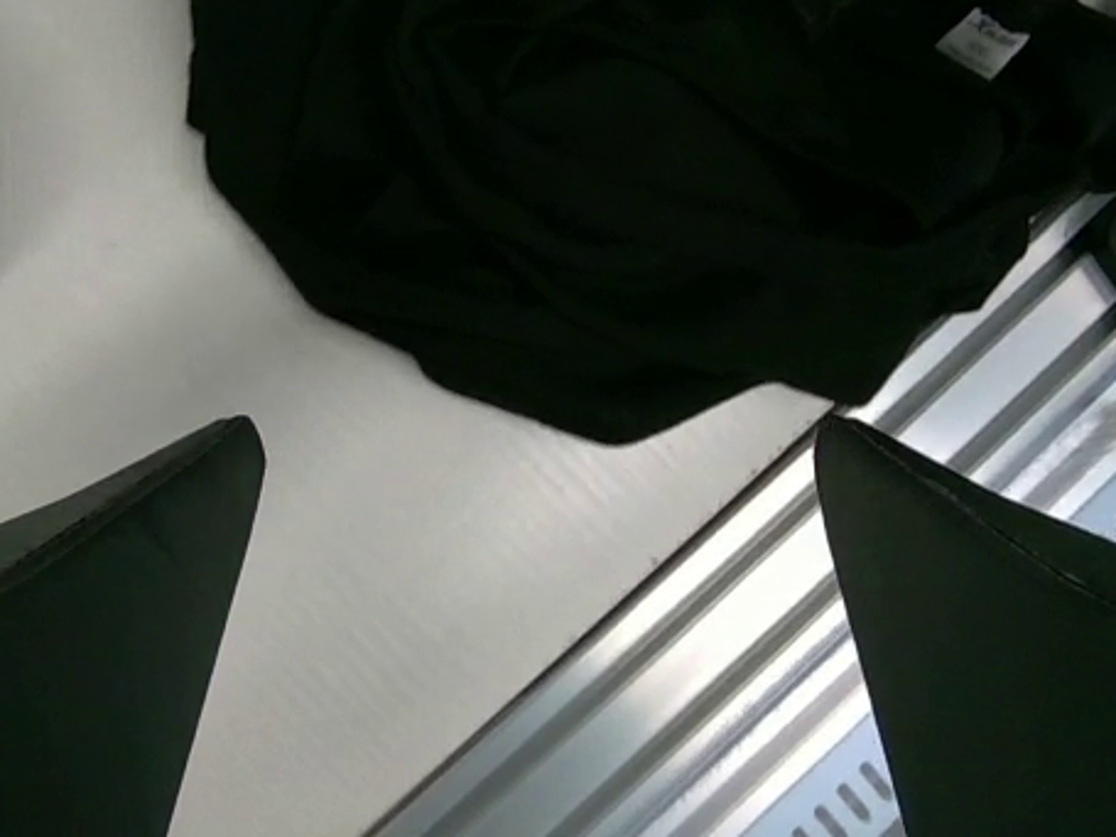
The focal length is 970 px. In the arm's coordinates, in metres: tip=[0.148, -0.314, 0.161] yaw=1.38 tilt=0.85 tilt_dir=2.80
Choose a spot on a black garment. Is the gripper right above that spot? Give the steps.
Black garment: at (634, 170)
Where the gripper would land: (468, 367)
Offset right in the image ~ 0.044 m
Offset up in the image ~ 0.053 m
Image right, in the arm's axes = (cos(yaw), sin(yaw)) = (cos(1.38), sin(1.38)) = (0.190, 0.982)
Image up, in the arm's axes = (-sin(yaw), cos(yaw)) = (-0.982, 0.190)
Move = offset right * image right + offset up * image up = 0.044 * (0.190, 0.982) + 0.053 * (-0.982, 0.190) = (-0.044, 0.053) m
Goal = tip + move = (0.148, -0.314) + (-0.044, 0.053) = (0.104, -0.261) m
Distance to move = sqrt((-0.044)**2 + 0.053**2) = 0.069 m
Lined up (within 0.02 m)? 0.069 >= 0.02, so no
